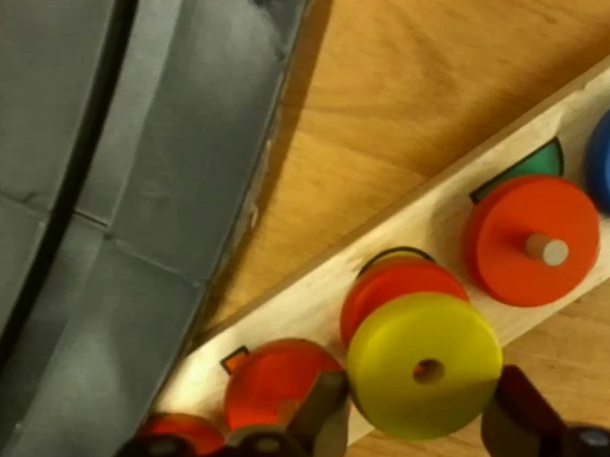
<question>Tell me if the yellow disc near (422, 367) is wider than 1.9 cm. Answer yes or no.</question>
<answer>yes</answer>
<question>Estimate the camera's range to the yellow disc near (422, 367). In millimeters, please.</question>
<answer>159 mm</answer>
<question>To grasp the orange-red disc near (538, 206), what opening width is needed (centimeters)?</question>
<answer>3.5 cm</answer>
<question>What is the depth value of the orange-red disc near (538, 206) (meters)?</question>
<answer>0.171 m</answer>
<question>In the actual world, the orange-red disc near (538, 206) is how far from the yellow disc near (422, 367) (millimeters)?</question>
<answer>53 mm</answer>
